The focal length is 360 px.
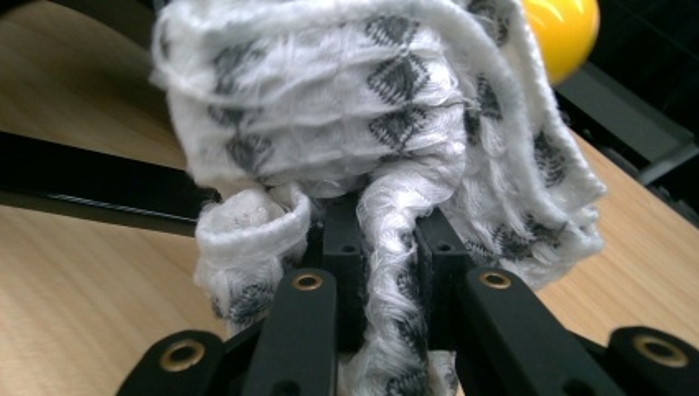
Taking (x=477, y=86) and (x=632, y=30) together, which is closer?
(x=477, y=86)

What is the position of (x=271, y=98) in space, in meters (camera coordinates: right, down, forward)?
(-0.017, -0.021, 0.077)

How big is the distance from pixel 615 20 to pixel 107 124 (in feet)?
5.38

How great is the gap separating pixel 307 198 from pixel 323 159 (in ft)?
0.04

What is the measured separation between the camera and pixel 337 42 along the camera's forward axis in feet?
0.25

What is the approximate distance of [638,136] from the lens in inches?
53.77

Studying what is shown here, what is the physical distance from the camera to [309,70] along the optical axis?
76mm

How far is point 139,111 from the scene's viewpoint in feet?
0.65

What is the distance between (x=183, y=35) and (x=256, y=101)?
0.76 inches

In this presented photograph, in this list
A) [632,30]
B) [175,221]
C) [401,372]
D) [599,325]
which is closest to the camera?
[401,372]

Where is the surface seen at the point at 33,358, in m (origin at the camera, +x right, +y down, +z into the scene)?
(-0.109, 0.056, 0.123)

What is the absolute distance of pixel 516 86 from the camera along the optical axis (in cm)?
8.5

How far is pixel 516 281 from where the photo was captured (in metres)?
0.07

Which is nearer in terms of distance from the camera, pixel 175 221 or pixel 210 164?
pixel 210 164

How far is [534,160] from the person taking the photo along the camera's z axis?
89mm

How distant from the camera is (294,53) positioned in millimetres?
76

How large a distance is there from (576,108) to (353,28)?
1.72 meters
